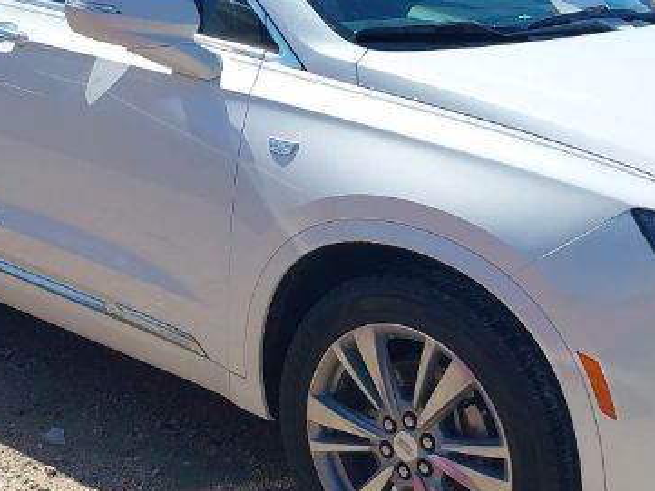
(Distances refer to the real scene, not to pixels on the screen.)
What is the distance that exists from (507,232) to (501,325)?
0.22m

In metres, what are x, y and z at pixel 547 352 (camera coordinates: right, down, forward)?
(0.46, 0.23, 2.81)

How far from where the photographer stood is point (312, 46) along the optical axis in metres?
3.32

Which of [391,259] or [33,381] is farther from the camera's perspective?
[33,381]

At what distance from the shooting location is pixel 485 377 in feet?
9.52

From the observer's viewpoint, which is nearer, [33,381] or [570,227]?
[570,227]

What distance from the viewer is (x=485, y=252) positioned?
285 cm

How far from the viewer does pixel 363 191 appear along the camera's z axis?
3.05 metres

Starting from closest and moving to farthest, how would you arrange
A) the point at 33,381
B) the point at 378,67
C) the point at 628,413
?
the point at 628,413 < the point at 378,67 < the point at 33,381

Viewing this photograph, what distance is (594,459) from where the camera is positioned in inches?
110

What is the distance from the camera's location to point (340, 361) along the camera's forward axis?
3237 millimetres

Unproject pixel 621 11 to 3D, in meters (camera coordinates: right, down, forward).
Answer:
(0.89, -0.71, 4.01)

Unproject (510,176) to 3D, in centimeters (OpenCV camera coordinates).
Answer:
(40, -15, 288)

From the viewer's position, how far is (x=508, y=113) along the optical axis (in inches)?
118

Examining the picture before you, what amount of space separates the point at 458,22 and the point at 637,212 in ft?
3.27

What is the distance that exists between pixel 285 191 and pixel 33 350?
2.01 m

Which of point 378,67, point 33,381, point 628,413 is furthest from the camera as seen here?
point 33,381

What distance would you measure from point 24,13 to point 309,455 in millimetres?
1607

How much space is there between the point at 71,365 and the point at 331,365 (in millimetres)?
1772

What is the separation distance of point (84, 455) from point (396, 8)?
1662mm

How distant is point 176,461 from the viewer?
405 cm

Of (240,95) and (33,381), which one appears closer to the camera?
(240,95)

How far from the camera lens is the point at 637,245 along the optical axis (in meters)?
2.69
